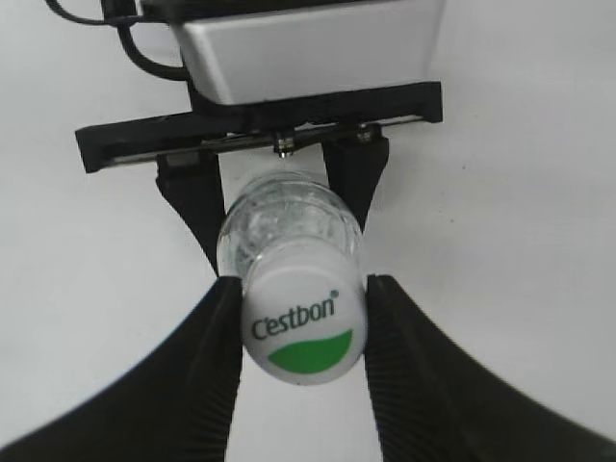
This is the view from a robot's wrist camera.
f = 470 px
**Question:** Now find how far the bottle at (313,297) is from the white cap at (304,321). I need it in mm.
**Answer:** 6 mm

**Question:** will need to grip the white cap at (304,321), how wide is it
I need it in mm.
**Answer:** 28 mm

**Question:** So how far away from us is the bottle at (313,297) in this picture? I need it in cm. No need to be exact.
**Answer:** 10 cm

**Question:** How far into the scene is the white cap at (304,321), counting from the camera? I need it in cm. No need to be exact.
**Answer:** 11 cm

